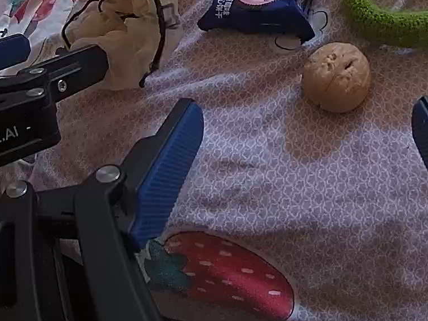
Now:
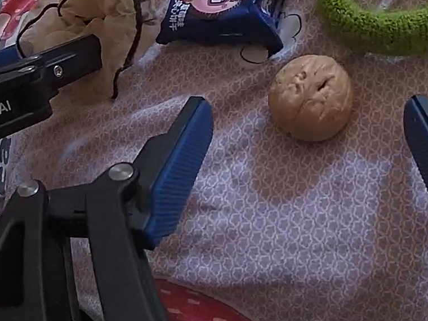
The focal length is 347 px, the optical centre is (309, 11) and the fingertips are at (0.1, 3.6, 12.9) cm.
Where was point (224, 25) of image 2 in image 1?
[266, 15]
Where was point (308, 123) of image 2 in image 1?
[336, 94]
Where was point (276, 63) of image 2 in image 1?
[307, 50]
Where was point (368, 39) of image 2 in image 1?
[384, 32]
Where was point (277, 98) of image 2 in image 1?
[312, 74]
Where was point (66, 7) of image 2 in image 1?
[107, 2]
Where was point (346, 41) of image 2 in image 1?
[365, 35]
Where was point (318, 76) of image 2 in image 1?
[345, 58]
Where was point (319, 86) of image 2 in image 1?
[346, 65]
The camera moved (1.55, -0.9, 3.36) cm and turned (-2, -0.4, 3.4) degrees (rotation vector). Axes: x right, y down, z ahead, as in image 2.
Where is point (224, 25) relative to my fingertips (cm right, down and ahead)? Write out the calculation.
Match in image 1: (266, 15)
Lens distortion: small
With the camera's turn undone = (266, 15) rotated by (2, 0.4, -3.4) degrees = (268, 5)
Shift in x = 268 - 224 = 44 px
Pixels from centre = 268 - 309 = -41 px
Depth = (focal length * move right - pixels from centre * move ahead) / shift = (347 * 1.55 - (-41) * 3.36) / 44 = (537.85 - (-137.76)) / 44 = 675.61 / 44 = 15.4 cm
Right of the camera = (x - centre x) * depth / focal length = (224 - 309) * 15.4 / 347 = -3.8 cm
Down from the camera = (y - centre y) * depth / focal length = (25 - 11) * 15.4 / 347 = 0.6 cm
Offset = (right, down, depth) - fingertips = (-3.8, 0.6, 15.4) - (0.1, 3.6, 12.9) = (-3.9, -3.0, 2.5) cm
Between the fingers? no
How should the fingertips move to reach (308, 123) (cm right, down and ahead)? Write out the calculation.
Match in image 1: (336, 94)
Lens distortion: too large to triangulate
Depth by eye: about 12.0 cm
Right of the camera = (x - centre x) * depth / focal length = (308 - 309) * 12.0 / 347 = 0.0 cm
Down from the camera = (y - centre y) * depth / focal length = (123 - 11) * 12.0 / 347 = 3.9 cm
Offset = (right, down, depth) - fingertips = (0.0, 3.9, 12.0) - (0.1, 3.6, 12.9) = (-0.1, 0.3, -0.9) cm
Between the fingers? yes
